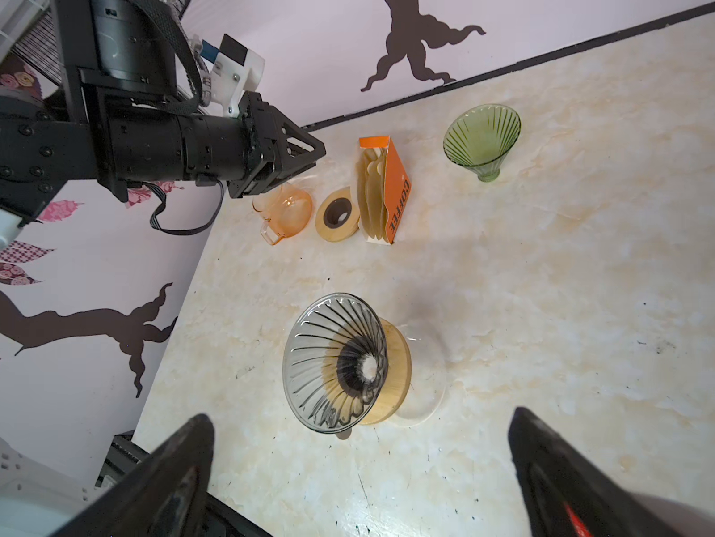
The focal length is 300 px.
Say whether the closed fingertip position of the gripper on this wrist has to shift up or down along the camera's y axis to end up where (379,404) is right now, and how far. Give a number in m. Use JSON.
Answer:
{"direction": "down", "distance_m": 0.072}

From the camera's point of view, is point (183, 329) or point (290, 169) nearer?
point (290, 169)

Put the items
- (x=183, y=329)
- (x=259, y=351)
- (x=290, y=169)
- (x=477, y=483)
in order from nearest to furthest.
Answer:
(x=290, y=169), (x=477, y=483), (x=259, y=351), (x=183, y=329)

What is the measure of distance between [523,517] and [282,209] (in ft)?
1.758

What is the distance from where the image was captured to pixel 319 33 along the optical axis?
561 mm

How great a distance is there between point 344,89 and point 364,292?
44.2 cm

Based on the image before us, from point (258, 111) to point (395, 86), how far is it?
1.438 feet

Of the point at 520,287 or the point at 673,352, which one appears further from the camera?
the point at 520,287

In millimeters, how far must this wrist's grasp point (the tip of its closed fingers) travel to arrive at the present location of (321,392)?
208

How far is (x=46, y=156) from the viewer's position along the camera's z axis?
19.3 centimetres

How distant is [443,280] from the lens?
1.411ft

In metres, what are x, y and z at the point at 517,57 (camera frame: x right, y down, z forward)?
(0.282, -0.349, 0.512)

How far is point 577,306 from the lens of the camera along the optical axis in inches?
13.38

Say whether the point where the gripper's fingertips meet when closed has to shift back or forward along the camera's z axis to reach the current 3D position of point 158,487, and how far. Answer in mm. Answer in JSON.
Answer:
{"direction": "back", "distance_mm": 23}

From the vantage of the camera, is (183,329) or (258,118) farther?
(183,329)

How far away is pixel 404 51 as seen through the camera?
55.3 cm

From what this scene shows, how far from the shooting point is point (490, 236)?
0.417 metres

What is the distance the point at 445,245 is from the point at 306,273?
26.1cm

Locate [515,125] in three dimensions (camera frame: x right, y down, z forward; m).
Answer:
(0.200, -0.171, 0.373)

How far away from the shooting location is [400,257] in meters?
0.477

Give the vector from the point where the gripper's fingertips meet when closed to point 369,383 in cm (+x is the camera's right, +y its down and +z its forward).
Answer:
(1.3, 6.3, 21.6)

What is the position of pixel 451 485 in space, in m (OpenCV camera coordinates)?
(0.104, 0.226, 0.344)

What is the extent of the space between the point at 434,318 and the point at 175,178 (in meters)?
0.336

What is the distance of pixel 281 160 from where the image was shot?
298 mm

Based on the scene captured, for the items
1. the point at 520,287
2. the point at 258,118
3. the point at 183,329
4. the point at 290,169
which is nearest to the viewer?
the point at 258,118

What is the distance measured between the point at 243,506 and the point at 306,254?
1.258 feet

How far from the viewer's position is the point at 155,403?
65.2cm
